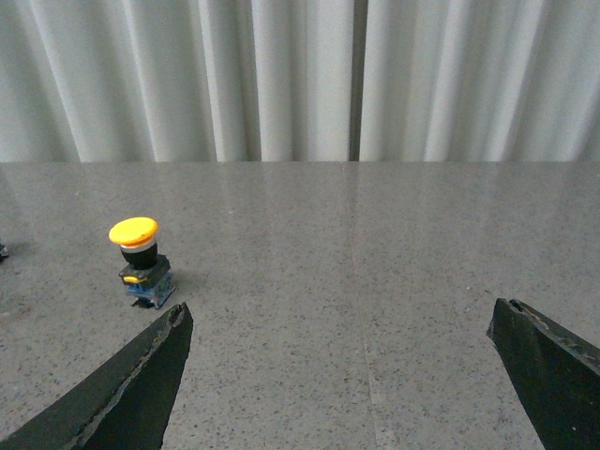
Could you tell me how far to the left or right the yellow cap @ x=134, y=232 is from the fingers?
Left by 14.6cm.

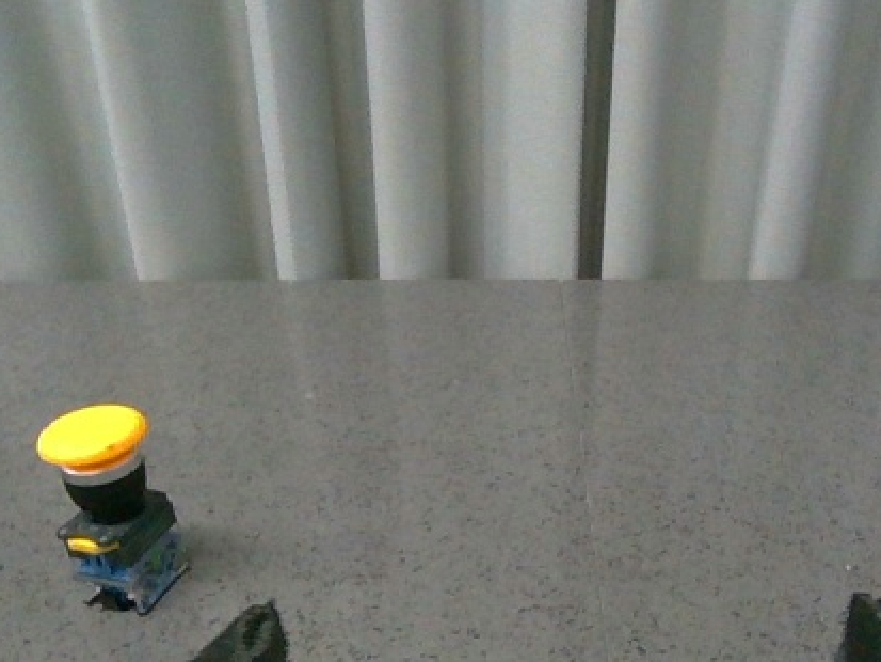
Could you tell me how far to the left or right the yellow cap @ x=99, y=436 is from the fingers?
Left by 14.4cm.

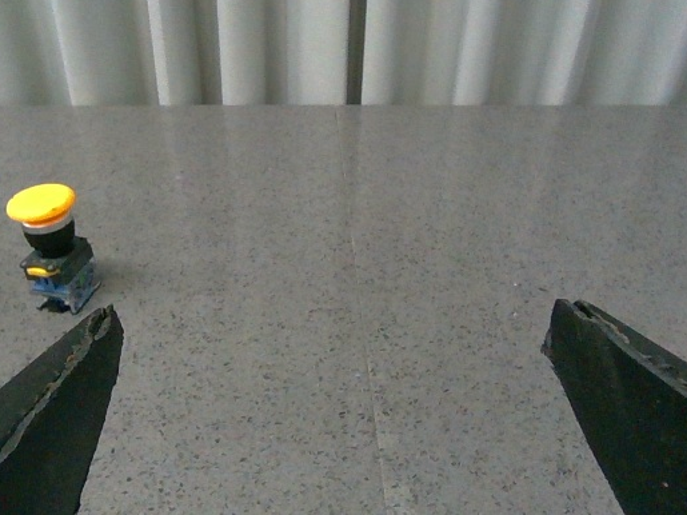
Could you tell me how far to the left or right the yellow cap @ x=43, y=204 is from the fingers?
Left by 14.5cm.

